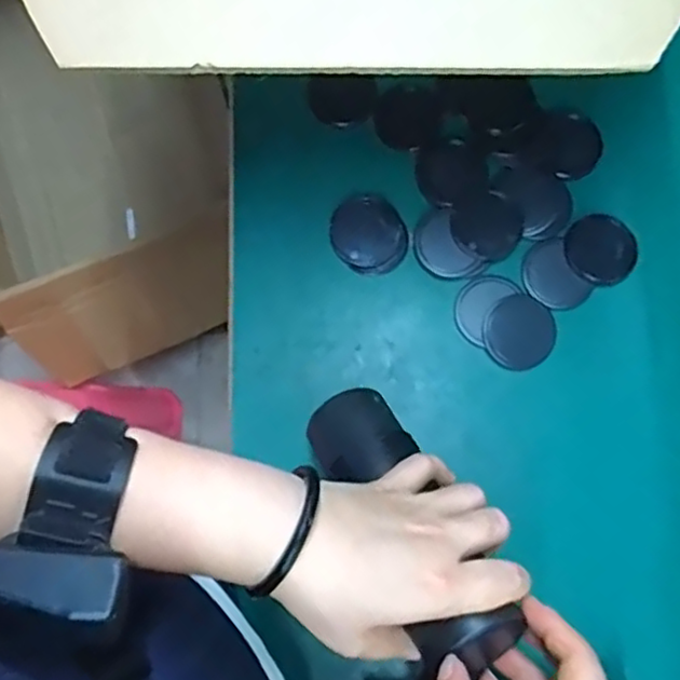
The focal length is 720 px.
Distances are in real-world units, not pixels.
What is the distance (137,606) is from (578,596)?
0.29m

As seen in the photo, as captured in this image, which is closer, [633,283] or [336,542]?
[336,542]

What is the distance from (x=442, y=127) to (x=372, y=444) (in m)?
0.25

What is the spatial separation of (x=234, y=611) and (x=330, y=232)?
26.4 cm

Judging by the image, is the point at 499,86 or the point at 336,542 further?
the point at 499,86

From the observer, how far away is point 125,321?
3.173 feet

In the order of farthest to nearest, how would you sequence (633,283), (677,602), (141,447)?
(633,283) > (677,602) > (141,447)

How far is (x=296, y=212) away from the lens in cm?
52.4

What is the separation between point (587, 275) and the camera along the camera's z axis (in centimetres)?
50.6

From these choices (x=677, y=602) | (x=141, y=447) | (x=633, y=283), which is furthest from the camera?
(x=633, y=283)

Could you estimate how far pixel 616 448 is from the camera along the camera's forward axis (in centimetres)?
50.2

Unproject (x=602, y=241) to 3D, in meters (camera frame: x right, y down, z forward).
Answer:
(0.184, -0.069, 0.501)

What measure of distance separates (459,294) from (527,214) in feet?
0.25

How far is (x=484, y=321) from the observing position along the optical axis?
1.662 ft

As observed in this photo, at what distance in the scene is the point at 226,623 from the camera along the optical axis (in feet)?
1.34

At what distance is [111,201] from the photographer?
1147 mm

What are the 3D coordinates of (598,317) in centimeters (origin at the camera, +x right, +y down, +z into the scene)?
(18.4, -1.6, 50.9)

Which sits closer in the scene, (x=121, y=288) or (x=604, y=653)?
(x=604, y=653)

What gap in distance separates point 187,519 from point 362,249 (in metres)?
0.27

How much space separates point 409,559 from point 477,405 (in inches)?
7.83

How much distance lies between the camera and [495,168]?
52.2 cm

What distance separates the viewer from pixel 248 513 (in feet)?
1.00

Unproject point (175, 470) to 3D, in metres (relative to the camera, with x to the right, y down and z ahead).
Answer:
(-0.070, 0.055, 0.303)
